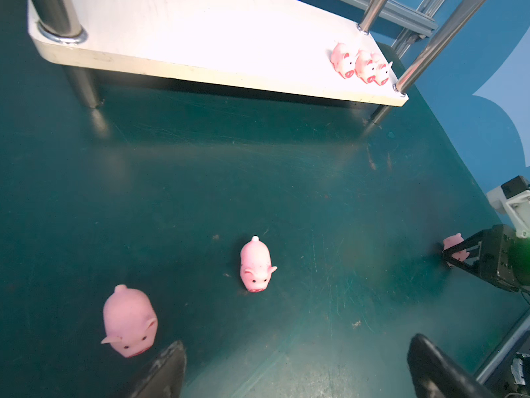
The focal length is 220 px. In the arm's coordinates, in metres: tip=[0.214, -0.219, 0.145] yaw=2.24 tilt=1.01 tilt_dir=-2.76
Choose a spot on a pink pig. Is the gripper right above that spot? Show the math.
Pink pig: at (131, 322)
Going straight down, the gripper lands at: (232, 345)
Offset right in the picture ≈ -0.079 m
Offset up in the picture ≈ 0.015 m
Picture right, in the arm's axes = (cos(yaw), sin(yaw)) = (cos(2.24), sin(2.24)) = (-0.620, 0.784)
Picture up, in the arm's axes = (-sin(yaw), cos(yaw)) = (-0.784, -0.620)
Move = offset right × picture right + offset up × picture up = -0.079 × (-0.620, 0.784) + 0.015 × (-0.784, -0.620) = (0.037, -0.071) m
New position = tip + move = (0.214, -0.219) + (0.037, -0.071) = (0.251, -0.290) m
Length of the move = √(0.037² + (-0.071)²) = 0.080 m
Lined up (within 0.02 m)? 0.080 ≥ 0.02, so no
